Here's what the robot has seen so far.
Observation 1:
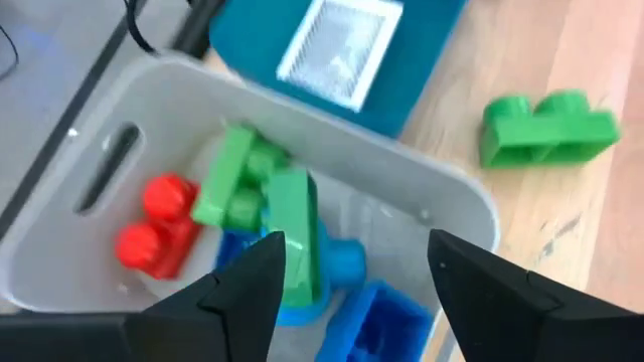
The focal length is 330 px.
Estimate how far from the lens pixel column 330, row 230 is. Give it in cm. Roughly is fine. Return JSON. {"estimate_cm": 21}
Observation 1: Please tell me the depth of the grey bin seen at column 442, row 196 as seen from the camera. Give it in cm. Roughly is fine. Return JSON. {"estimate_cm": 16}
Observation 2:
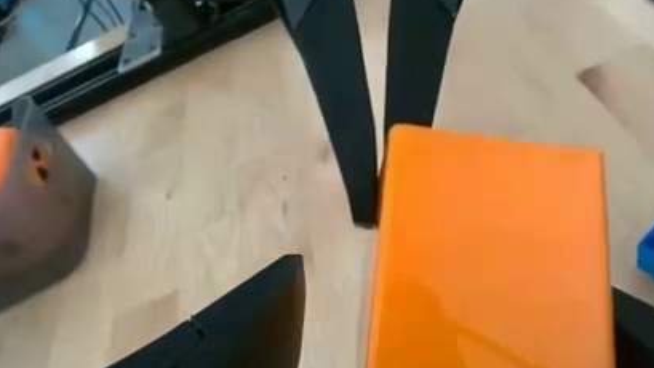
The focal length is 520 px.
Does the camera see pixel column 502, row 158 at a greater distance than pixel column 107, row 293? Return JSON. {"estimate": false}
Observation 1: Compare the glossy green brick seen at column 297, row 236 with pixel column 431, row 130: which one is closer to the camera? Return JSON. {"estimate": "glossy green brick seen at column 297, row 236"}
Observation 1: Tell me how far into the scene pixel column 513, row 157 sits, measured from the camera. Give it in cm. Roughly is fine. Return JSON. {"estimate_cm": 21}
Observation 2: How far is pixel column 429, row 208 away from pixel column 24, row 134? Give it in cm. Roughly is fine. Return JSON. {"estimate_cm": 40}
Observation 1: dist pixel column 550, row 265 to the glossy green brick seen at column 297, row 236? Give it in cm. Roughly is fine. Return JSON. {"estimate_cm": 15}
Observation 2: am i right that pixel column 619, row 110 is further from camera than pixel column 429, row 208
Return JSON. {"estimate": true}
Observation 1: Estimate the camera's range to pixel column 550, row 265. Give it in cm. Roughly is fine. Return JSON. {"estimate_cm": 19}
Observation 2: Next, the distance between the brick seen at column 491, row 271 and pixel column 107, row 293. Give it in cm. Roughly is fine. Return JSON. {"estimate_cm": 34}
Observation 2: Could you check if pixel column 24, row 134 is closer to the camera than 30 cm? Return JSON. {"estimate": false}
